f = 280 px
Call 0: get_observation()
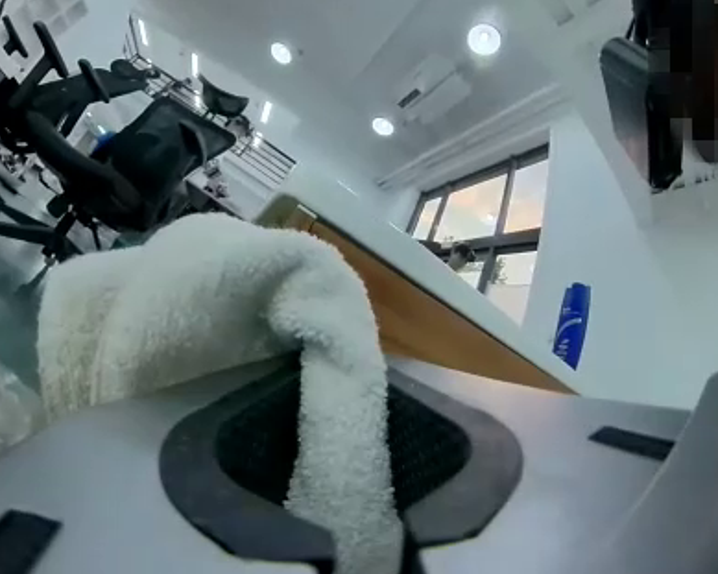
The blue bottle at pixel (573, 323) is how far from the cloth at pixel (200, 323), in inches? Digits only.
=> 23.9
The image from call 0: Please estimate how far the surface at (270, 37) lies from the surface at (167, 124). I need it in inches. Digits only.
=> 204.2
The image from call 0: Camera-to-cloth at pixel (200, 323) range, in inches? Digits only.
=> 3.4
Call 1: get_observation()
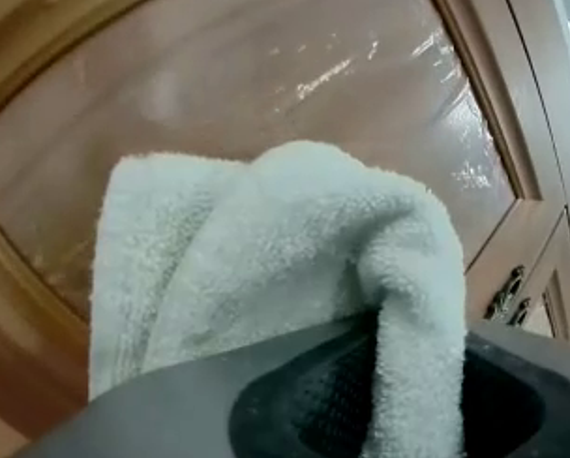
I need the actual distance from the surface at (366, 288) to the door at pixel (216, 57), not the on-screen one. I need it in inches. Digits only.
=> 3.3
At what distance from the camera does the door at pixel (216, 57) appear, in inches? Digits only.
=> 3.0
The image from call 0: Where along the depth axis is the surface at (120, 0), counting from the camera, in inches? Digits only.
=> 62.9
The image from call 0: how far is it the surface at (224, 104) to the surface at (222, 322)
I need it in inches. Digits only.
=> 69.1
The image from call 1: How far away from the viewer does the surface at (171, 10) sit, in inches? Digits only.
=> 2.7
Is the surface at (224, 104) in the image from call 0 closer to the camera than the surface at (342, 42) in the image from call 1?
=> no
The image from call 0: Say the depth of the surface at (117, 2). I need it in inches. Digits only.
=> 62.0
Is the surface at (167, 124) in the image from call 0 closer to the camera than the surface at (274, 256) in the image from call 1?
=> no
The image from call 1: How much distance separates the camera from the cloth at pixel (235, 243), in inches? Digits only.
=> 3.6
